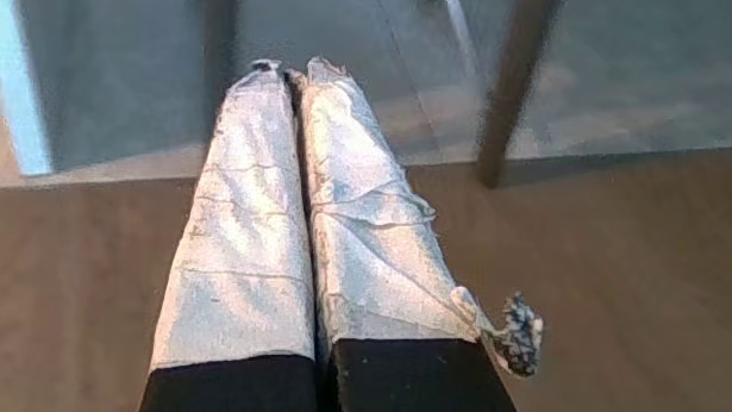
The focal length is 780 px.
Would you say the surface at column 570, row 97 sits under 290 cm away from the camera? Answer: Yes
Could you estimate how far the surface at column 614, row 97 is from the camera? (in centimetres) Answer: Roughly 120.5 cm
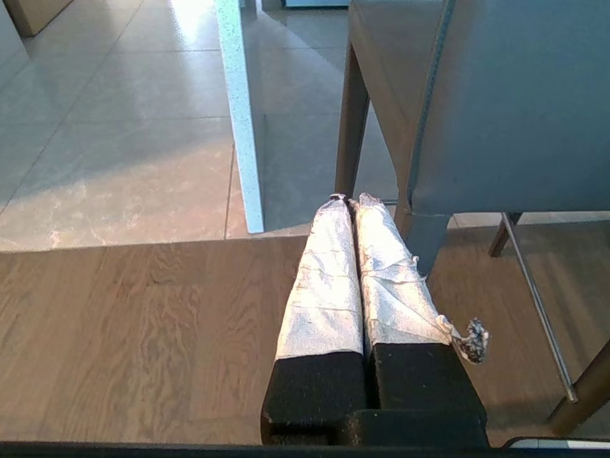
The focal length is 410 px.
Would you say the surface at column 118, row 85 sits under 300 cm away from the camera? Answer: Yes
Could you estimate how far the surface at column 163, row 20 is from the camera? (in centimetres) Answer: Roughly 219.2 cm
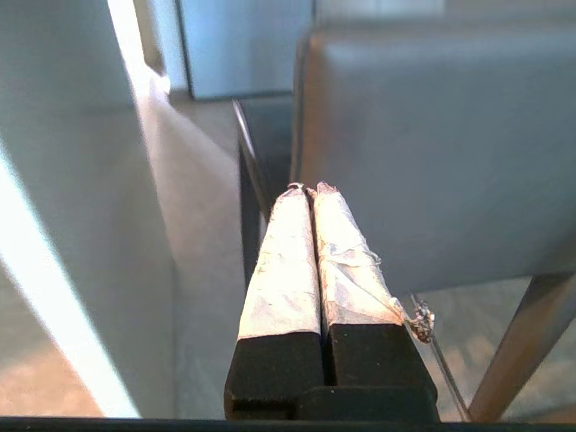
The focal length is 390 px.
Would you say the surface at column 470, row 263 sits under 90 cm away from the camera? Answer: Yes
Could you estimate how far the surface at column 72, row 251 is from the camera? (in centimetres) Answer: Roughly 34.2 cm
